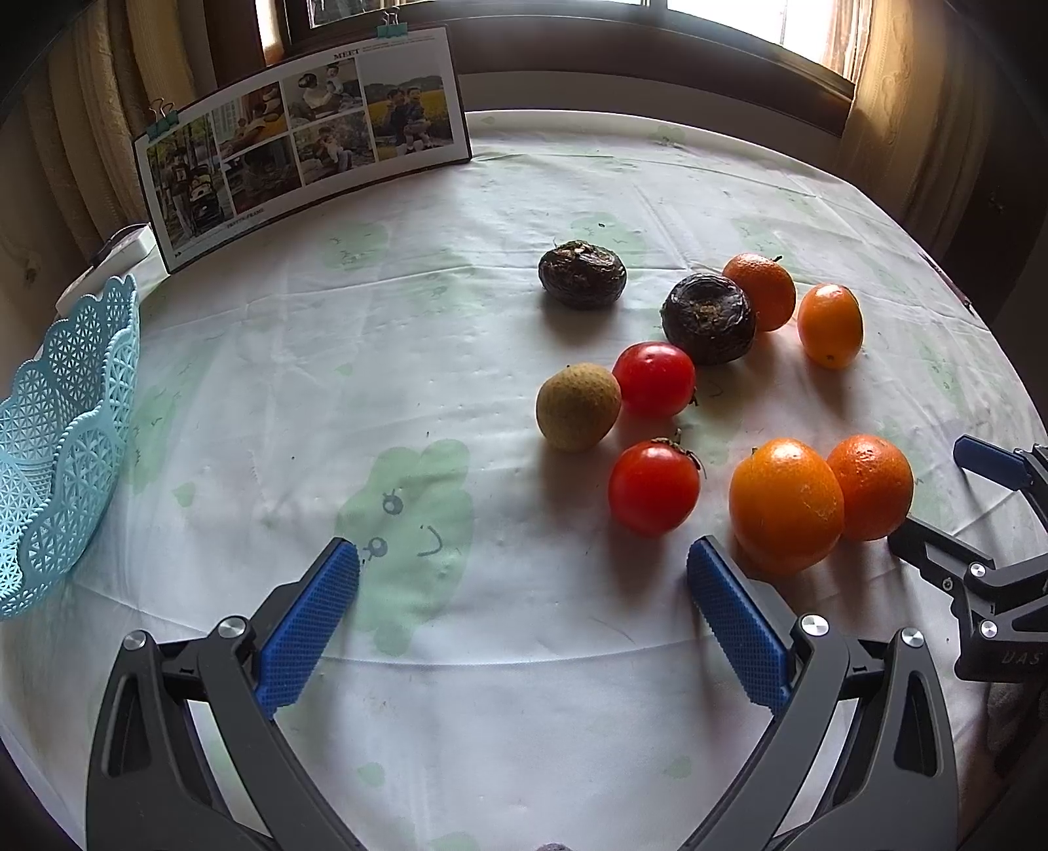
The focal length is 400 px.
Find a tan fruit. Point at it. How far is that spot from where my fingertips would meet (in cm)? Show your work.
Where the fingertips would meet: at (519, 533), depth ≈ 13.1 cm
Tan fruit: at (578, 408), depth ≈ 11.1 cm
Forward = object depth − fingertip depth = 11.1 − 13.1 = -2.0 cm
Right of the fingertips ≈ 1.7 cm
Down from the fingertips ≈ -4.1 cm
Straight-line distance = √(forward² + right² + down²) = √((-2.0)² + 1.7² + (-4.1)²) = 4.9 cm
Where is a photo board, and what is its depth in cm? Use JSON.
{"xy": [308, 138], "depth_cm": 23.0}
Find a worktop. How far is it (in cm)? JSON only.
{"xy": [459, 688], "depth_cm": 8.0}
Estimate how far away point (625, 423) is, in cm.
12.6
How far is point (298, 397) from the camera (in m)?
0.135
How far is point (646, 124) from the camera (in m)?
0.340
